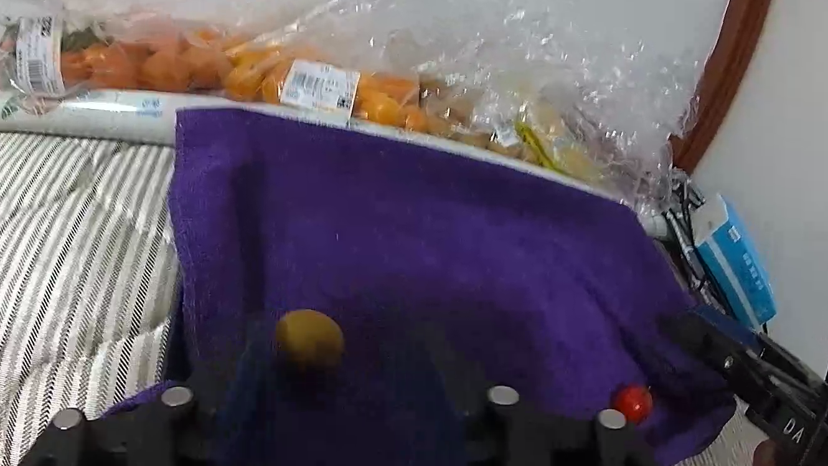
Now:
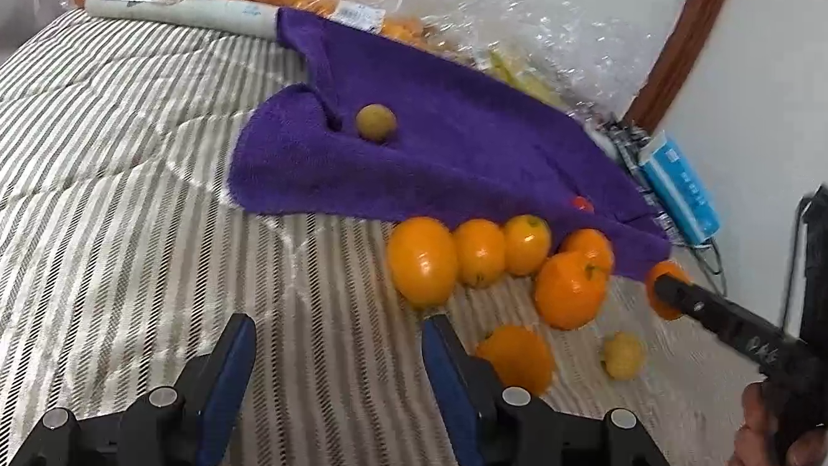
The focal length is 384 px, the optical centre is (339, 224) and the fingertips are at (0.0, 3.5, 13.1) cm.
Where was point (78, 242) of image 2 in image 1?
out of view
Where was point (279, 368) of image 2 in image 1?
out of view
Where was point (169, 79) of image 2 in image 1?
[25, 268]
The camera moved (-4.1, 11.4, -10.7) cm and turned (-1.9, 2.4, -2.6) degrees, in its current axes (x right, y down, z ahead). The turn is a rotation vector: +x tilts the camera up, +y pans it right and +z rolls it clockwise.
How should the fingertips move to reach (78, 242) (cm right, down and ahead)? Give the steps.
Same point in image 1: out of view, so can't triangulate
Estimated depth ≈ 13.5 cm
Right of the camera ≈ -11.0 cm
Down from the camera ≈ 0.7 cm
From the fingertips = (right, down, depth) − fingertips = (-11.0, 0.7, 13.5) − (0.0, 3.5, 13.1) = (-11.0, -2.8, 0.4) cm
If I closed now, would that point be between the fingertips? no
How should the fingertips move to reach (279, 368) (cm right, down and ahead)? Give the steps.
Same point in image 1: out of view, so can't triangulate
Estimated depth ≈ 13.1 cm
Right of the camera ≈ -2.2 cm
Down from the camera ≈ 5.2 cm
From the fingertips = (right, down, depth) − fingertips = (-2.2, 5.2, 13.1) − (0.0, 3.5, 13.1) = (-2.2, 1.7, 0.0) cm
If I closed now, would that point be between the fingertips? maybe
